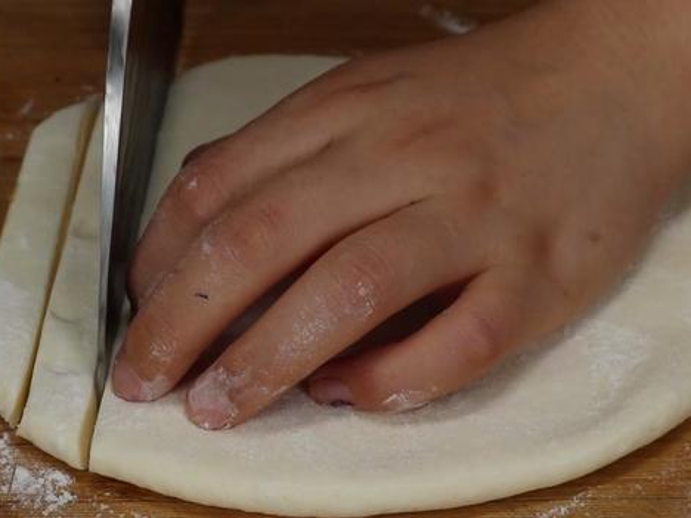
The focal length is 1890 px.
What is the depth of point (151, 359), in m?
0.492
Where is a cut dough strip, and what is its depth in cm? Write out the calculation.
Pixel: (70, 332)
Edge pixels: (58, 456), (99, 114)
Size in the image = sqrt((99 - 58)**2 + (456 - 114)**2) = 344 px
Real size ~ 9.6 cm
Distance from the camera = focal length * real size / size in the image = 1890 * 9.6 / 344 = 52.7 cm
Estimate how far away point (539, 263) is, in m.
0.509
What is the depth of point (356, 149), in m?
0.508
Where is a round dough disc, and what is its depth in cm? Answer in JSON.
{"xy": [473, 424], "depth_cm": 50.6}
